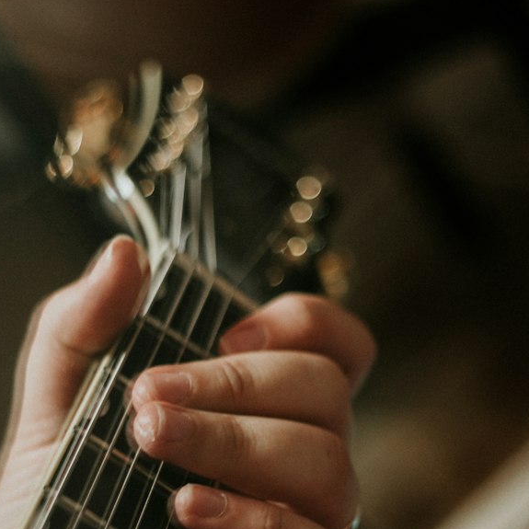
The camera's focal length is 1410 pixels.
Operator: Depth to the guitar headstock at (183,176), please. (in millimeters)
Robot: 423 millimeters
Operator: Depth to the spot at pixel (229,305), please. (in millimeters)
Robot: 407 millimeters
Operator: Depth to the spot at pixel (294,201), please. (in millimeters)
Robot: 447 millimeters
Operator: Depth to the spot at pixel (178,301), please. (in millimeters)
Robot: 390 millimeters
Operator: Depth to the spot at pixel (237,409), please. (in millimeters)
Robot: 378 millimeters
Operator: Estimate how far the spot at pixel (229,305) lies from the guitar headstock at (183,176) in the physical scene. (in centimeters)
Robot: 4.6 centimeters
